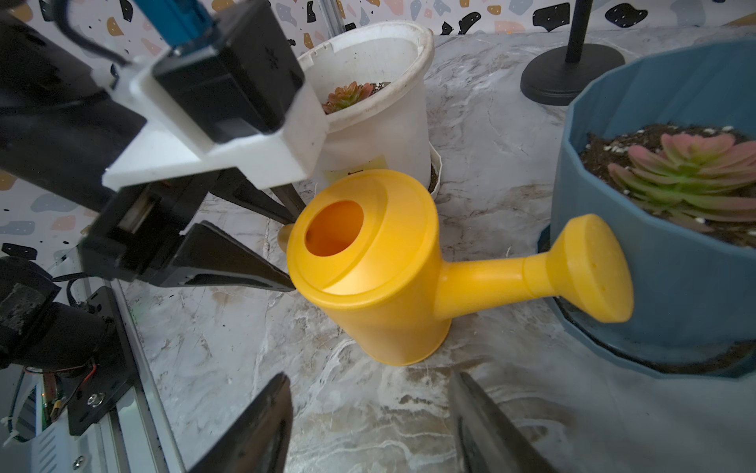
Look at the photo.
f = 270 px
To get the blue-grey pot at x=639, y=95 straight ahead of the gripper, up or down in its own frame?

For pointing at the blue-grey pot at x=639, y=95, the required vertical shift in gripper coordinates is up.

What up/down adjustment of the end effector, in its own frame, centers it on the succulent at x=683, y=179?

The up/down offset of the succulent at x=683, y=179 from the tool axis, in the gripper's own frame, is 5.0 cm up.

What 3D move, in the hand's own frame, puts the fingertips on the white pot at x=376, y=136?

The hand-frame displacement from the fingertips to the white pot at x=376, y=136 is 0.2 cm to the right, 5.8 cm up and 16.6 cm forward.

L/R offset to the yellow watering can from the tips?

Seen from the wrist camera, the yellow watering can is offset from the fingertips by 0.3 cm to the left.

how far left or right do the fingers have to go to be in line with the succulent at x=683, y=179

Laterally, the succulent at x=683, y=179 lies away from the gripper tips by 16.3 cm to the right.

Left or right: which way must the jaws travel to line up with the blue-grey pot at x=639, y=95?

Horizontally, the blue-grey pot at x=639, y=95 is offset from the gripper to the right.

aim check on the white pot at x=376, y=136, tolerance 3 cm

no

